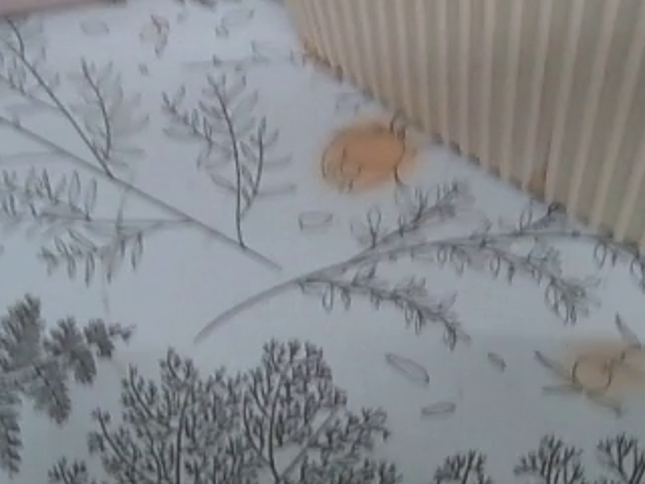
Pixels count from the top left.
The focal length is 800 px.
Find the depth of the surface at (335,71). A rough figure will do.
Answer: 191mm
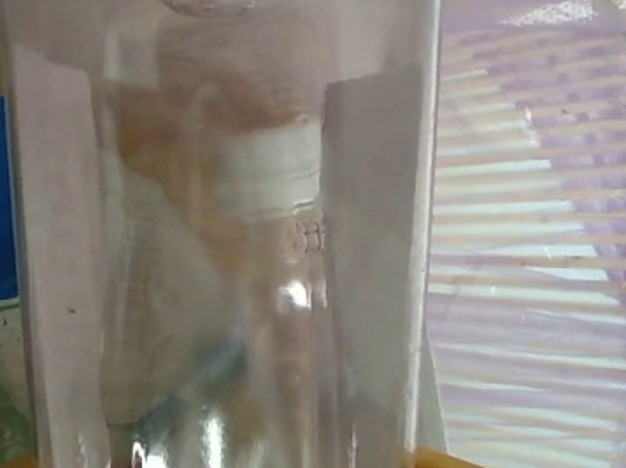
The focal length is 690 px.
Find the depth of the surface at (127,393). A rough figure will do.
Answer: 68mm
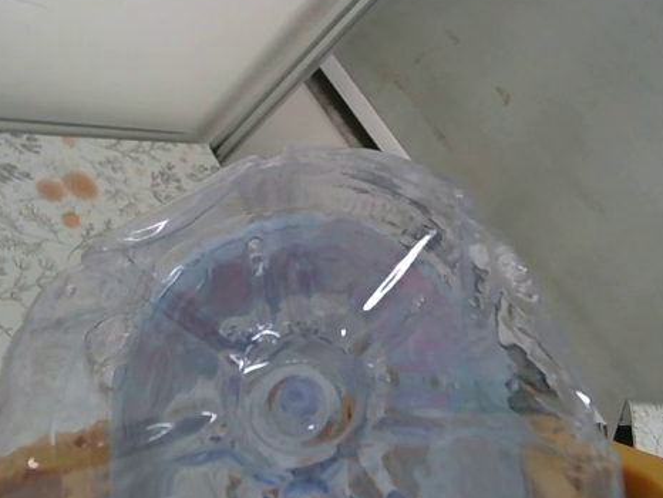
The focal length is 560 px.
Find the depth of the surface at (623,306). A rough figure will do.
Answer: 707mm
